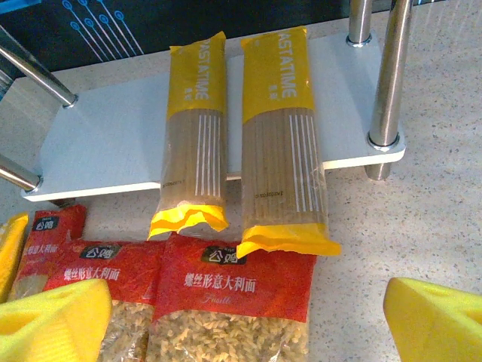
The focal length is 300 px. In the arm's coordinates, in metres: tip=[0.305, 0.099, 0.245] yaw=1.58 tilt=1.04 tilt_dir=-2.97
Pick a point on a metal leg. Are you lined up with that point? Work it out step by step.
Metal leg: pixel (357, 39)
Going straight down, the gripper lands at: (311, 342)
Error right in the picture ≈ 0.105 m
Error up in the picture ≈ 0.322 m
Picture right, in the arm's axes = (cos(yaw), sin(yaw)) = (cos(1.58), sin(1.58)) = (-0.009, 1.000)
Picture up, in the arm's axes = (-sin(yaw), cos(yaw)) = (-1.000, -0.009)
Move = error right · picture right + error up · picture up = 0.105 · (-0.009, 1.000) + 0.322 · (-1.000, -0.009) = (-0.323, 0.102) m
Target = tip + move = (0.305, 0.099) + (-0.323, 0.102) = (-0.018, 0.201) m
Length of the move = √((-0.323)² + 0.102²) = 0.339 m
Lined up (within 0.02 m)? 0.339 ≥ 0.02, so no
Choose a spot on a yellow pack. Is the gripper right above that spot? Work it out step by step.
Yellow pack: pixel (285, 218)
Going straight down, the gripper lands at: (311, 342)
Error right in the picture ≈ -0.003 m
Error up in the picture ≈ 0.090 m
Picture right, in the arm's axes = (cos(yaw), sin(yaw)) = (cos(1.58), sin(1.58)) = (-0.009, 1.000)
Picture up, in the arm's axes = (-sin(yaw), cos(yaw)) = (-1.000, -0.009)
Move = error right · picture right + error up · picture up = -0.003 · (-0.009, 1.000) + 0.090 · (-1.000, -0.009) = (-0.090, -0.004) m
Target = tip + move = (0.305, 0.099) + (-0.090, -0.004) = (0.215, 0.095) m
Length of the move = √((-0.090)² + (-0.004)²) = 0.090 m
Lined up (within 0.02 m)? 0.090 ≥ 0.02, so no
